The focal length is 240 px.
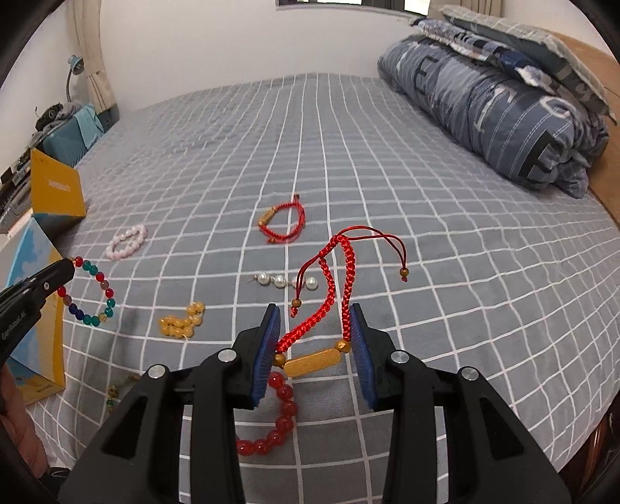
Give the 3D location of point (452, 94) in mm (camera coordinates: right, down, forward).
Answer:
(363, -423, 455)

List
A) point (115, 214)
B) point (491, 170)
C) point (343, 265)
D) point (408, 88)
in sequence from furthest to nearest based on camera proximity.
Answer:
point (408, 88) > point (491, 170) > point (115, 214) > point (343, 265)

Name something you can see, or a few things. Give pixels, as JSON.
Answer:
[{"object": "yellow bead bracelet", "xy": [182, 321]}, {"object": "multicoloured bead bracelet", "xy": [93, 294]}, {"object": "red bead bracelet", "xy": [281, 421]}, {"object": "red braided cord bracelet", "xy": [325, 310]}]

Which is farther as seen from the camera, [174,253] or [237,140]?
[237,140]

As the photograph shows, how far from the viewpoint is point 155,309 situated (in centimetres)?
20.7

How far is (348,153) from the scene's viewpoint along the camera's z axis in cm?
44.7

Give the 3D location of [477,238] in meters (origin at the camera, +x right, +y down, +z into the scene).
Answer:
(0.211, -0.018, 0.262)

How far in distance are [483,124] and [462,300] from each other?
45.0 centimetres

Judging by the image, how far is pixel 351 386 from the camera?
0.167 meters

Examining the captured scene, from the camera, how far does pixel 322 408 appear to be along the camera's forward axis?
0.510 feet

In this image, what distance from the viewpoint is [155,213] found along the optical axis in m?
0.326

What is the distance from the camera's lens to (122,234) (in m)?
0.286

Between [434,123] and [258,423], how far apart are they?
85.6cm

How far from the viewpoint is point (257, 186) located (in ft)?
1.186

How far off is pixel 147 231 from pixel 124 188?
0.250m

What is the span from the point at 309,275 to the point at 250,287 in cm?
6.0

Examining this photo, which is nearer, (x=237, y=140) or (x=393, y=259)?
(x=393, y=259)

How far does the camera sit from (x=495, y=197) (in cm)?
32.5
